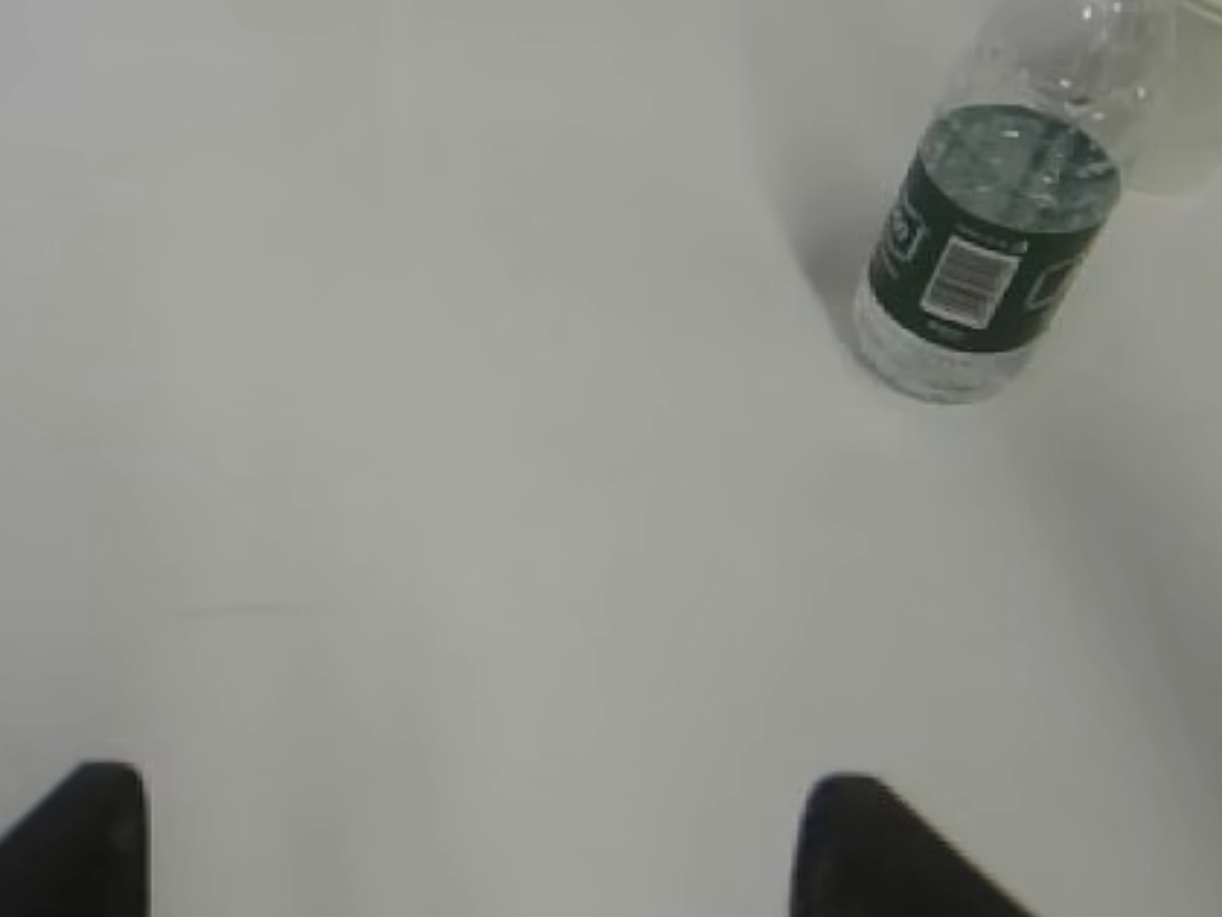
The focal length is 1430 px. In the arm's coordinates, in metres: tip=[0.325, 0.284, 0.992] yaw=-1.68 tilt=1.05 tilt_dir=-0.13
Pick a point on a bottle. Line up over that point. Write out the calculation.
Bottle: at (999, 190)
Spot straight below the gripper: below the picture
Gap right in the picture ~ 0.151 m
Gap up in the picture ~ 0.259 m
Picture right, in the arm's axes = (cos(yaw), sin(yaw)) = (cos(-1.68), sin(-1.68)) = (-0.109, -0.994)
Picture up, in the arm's axes = (-sin(yaw), cos(yaw)) = (0.994, -0.109)
Move = gap right * picture right + gap up * picture up = 0.151 * (-0.109, -0.994) + 0.259 * (0.994, -0.109) = (0.241, -0.178) m
Goal = tip + move = (0.325, 0.284) + (0.241, -0.178) = (0.566, 0.106) m
Length of the move = sqrt(0.241**2 + (-0.178)**2) = 0.300 m
Lined up to begin with (within 0.02 m)? 0.300 >= 0.02, so no
